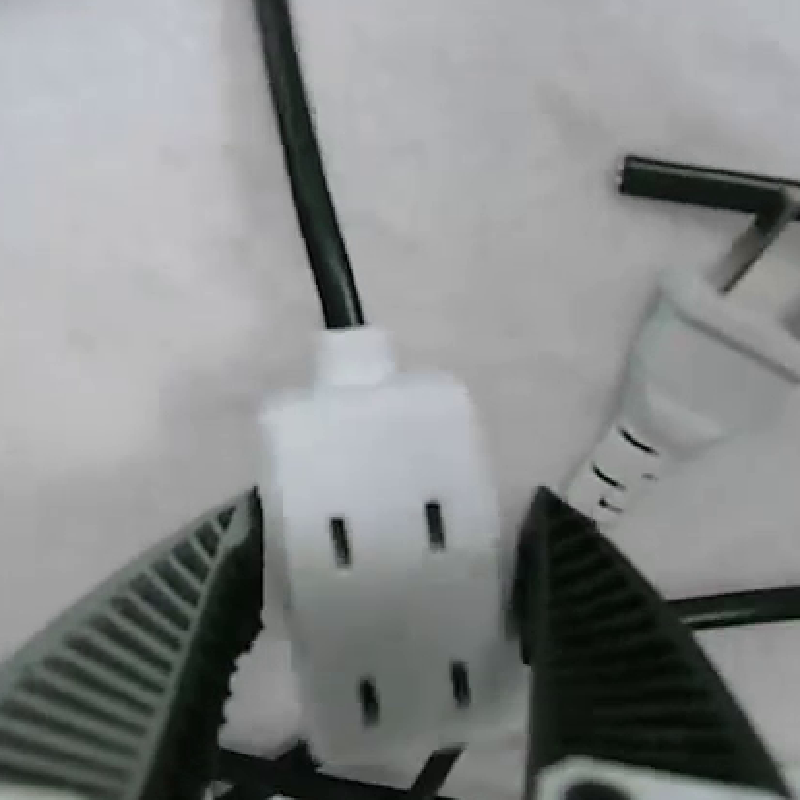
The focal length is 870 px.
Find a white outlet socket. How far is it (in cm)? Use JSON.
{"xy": [374, 469], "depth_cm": 11.3}
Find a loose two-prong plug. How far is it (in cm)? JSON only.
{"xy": [702, 365], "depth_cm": 13.3}
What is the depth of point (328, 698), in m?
0.115
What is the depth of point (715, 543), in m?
0.143
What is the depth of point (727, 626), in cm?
14.8
